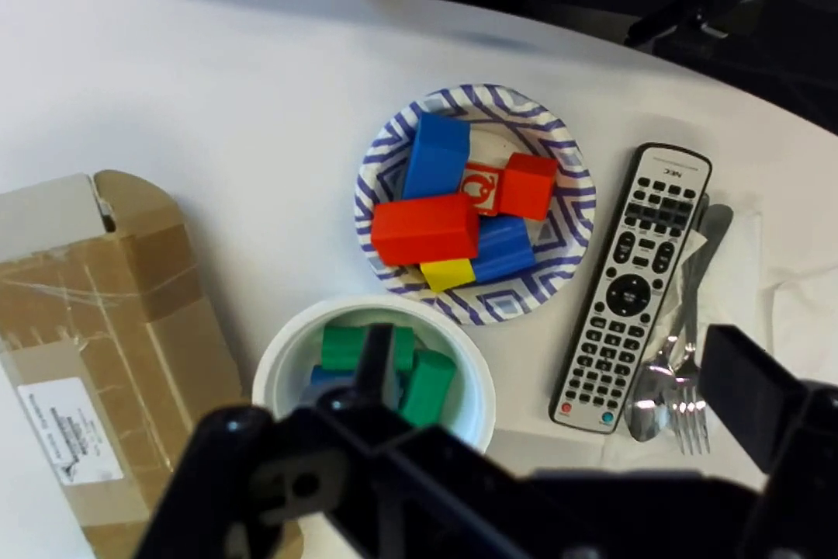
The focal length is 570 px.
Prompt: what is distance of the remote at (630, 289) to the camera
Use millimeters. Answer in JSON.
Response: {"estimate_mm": 385}

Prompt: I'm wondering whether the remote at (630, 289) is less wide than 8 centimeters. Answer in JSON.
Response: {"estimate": true}

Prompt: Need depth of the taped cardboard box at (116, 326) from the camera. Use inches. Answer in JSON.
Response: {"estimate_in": 13}

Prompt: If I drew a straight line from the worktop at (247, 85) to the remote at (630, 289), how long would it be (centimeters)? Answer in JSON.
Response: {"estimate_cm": 28}

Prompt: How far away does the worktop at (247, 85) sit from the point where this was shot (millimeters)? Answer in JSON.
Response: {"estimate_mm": 364}

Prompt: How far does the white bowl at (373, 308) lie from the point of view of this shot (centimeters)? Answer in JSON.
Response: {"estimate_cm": 36}

